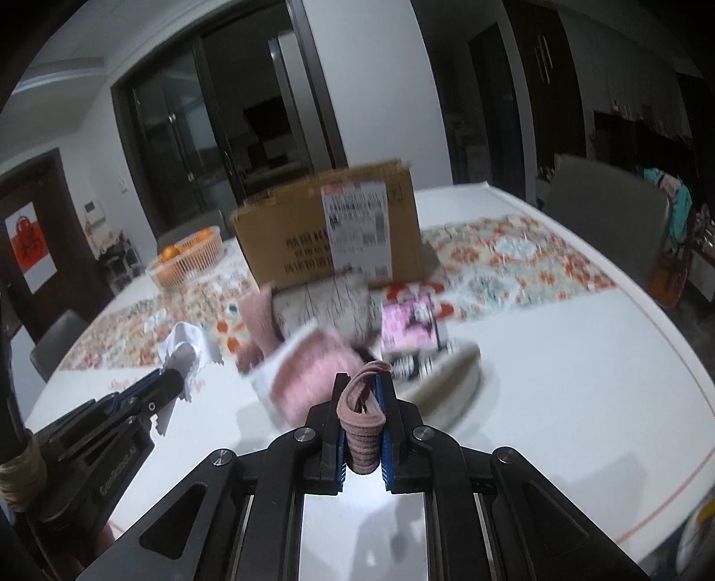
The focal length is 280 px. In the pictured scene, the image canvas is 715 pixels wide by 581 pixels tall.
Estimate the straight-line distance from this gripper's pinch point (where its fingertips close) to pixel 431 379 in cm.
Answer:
6.4

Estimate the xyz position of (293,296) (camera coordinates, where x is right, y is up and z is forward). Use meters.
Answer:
(-0.069, 0.012, 0.274)

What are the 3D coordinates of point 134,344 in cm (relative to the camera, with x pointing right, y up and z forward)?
(-47.6, -7.7, 42.8)

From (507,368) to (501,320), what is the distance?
0.222 feet

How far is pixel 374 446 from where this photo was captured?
8.1 cm

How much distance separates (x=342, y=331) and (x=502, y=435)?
0.176 m

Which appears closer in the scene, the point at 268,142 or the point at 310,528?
the point at 310,528

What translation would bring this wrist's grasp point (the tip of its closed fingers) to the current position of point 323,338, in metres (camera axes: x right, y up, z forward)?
(-0.031, 0.012, 0.089)

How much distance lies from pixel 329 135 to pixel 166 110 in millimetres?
1276

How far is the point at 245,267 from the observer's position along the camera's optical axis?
575 mm

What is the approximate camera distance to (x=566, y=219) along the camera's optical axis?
17.65 inches

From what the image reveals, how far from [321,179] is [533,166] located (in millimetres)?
2605

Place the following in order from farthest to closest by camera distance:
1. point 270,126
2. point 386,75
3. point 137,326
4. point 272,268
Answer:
point 270,126, point 386,75, point 137,326, point 272,268

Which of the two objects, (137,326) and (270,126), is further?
(270,126)

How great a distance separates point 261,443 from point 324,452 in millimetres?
184

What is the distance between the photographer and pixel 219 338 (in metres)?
0.369

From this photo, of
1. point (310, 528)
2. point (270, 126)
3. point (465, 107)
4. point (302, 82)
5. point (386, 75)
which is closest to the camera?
point (310, 528)

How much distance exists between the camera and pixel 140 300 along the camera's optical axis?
648 mm

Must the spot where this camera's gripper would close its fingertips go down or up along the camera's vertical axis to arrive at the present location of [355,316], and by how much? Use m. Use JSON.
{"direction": "up", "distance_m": 0.028}

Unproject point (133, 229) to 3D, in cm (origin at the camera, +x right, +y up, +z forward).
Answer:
(-184.7, 63.3, 159.9)

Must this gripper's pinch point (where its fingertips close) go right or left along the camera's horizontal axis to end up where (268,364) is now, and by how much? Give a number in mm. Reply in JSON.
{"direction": "left", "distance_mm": 76}

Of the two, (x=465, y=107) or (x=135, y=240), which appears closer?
(x=135, y=240)

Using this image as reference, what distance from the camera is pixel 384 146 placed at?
135.2cm

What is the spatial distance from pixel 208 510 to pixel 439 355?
171 mm

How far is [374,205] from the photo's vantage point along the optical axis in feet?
0.985

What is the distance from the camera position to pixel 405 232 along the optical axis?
1.046ft

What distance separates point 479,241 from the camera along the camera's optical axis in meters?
0.424
